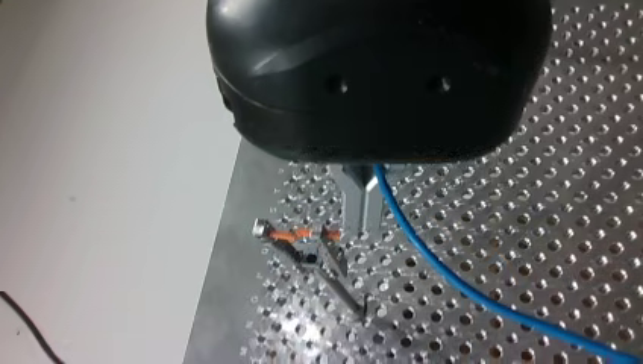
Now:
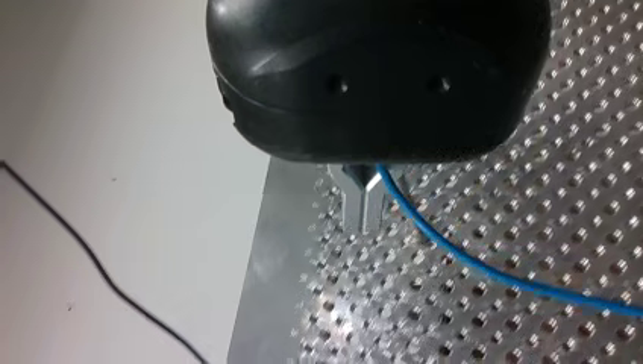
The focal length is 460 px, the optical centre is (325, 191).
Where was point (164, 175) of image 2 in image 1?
[113, 235]
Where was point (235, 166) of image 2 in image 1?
[184, 230]
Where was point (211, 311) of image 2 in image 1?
out of view
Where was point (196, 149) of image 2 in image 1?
[147, 210]
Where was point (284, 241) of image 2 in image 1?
[227, 313]
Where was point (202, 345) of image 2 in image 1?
out of view
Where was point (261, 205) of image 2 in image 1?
[207, 274]
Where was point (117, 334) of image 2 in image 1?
out of view
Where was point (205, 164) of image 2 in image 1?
[155, 226]
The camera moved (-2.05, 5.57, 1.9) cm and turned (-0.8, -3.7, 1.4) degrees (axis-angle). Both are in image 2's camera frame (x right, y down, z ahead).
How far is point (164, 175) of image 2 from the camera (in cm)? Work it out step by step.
Same point in image 1: (113, 235)
Lens distortion: small
Without the rotation = (113, 235) rotated by (0.8, 3.7, -1.4) degrees = (149, 232)
Parallax in y = 232 - 175 = 57 px
Pixels from centre = 232 - 191 = 41 px
Depth = (focal length * move down - pixels from centre * move ahead) / parallax = (460 * 5.57 - 41 * 1.9) / 57 = (2562.2 - 77.9) / 57 = 2484.3 / 57 = 43.6 cm
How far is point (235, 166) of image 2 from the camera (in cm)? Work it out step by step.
Same point in image 1: (184, 230)
Lens distortion: small
Without the rotation = (184, 230) rotated by (0.8, 3.7, -1.4) degrees = (217, 226)
Parallax in y = 226 - 166 = 60 px
Pixels from centre = 226 - 191 = 35 px
Depth = (focal length * move down - pixels from centre * move ahead) / parallax = (460 * 5.57 - 35 * 1.9) / 60 = (2562.2 - 66.5) / 60 = 2495.7 / 60 = 41.6 cm
